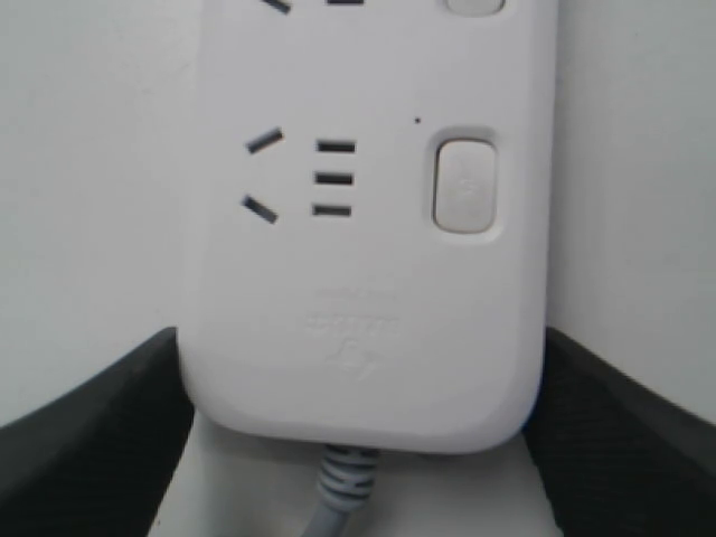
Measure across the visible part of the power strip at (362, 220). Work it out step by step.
Real size ≈ 6.8 cm
Edge pixels: (194, 213), (547, 228)
Size in the image = √((547 - 194)² + (228 - 213)²) = 353 px
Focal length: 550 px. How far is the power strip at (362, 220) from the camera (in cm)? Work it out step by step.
Distance = focal length · real size / size in the image = 550 · 6.8 / 353 = 10.6 cm
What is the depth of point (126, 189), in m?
0.137
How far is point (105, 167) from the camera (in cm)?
13.8
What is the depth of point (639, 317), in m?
0.125
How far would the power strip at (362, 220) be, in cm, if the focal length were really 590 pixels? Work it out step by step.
Distance = focal length · real size / size in the image = 590 · 6.8 / 353 = 11.4 cm
